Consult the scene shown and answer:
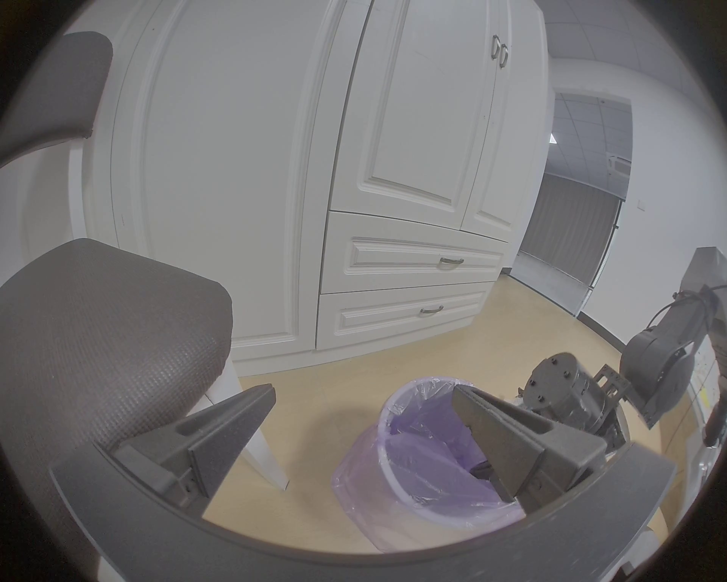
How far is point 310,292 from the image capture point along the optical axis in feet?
1.388

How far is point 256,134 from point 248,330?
386mm

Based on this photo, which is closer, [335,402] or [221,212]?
[221,212]

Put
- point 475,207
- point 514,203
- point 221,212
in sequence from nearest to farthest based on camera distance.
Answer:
1. point 221,212
2. point 475,207
3. point 514,203

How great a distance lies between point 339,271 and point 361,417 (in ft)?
1.217

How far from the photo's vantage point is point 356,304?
50.0cm

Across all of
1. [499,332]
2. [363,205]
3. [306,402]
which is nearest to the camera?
[363,205]

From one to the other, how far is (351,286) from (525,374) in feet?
2.730

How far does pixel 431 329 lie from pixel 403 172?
1.943 ft

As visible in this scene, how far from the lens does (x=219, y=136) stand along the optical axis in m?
0.207

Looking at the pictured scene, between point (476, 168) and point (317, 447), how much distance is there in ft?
2.670

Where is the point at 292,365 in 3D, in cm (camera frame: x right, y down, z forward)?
(-20.2, 21.3, 52.8)

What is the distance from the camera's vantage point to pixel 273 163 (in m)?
0.267

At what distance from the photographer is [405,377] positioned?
59.2 centimetres

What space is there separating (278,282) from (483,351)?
2.765ft

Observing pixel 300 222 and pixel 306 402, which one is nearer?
pixel 300 222

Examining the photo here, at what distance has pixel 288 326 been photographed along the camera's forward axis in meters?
0.444

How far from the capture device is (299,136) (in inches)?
10.23

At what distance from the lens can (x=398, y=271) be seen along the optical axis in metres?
0.503

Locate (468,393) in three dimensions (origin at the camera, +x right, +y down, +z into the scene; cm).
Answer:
(4.9, 4.7, 7.8)

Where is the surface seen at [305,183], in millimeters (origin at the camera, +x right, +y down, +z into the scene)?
(-99, -188, 307)

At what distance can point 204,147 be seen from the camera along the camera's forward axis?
20.4 centimetres

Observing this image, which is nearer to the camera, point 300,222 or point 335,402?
point 300,222
